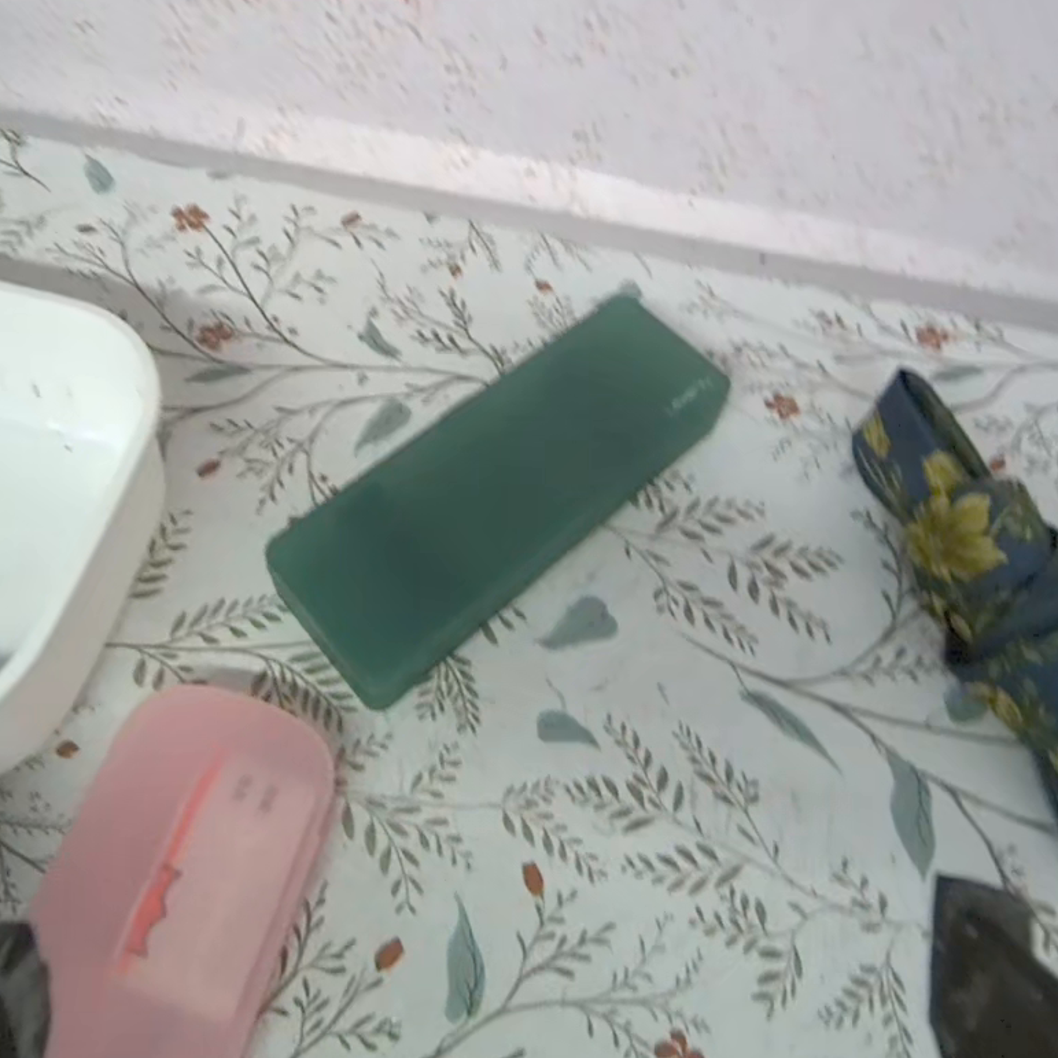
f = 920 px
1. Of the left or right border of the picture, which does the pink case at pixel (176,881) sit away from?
Right
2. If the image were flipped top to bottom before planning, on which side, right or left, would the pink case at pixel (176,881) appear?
Left
